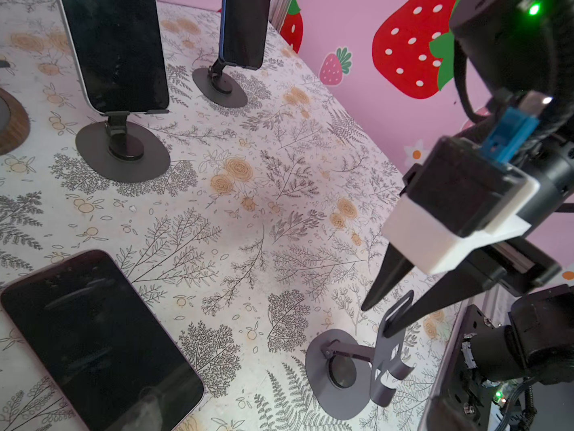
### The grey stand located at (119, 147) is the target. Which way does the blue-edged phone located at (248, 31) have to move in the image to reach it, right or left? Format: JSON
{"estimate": "left"}

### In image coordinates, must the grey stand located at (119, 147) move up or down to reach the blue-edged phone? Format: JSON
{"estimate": "up"}

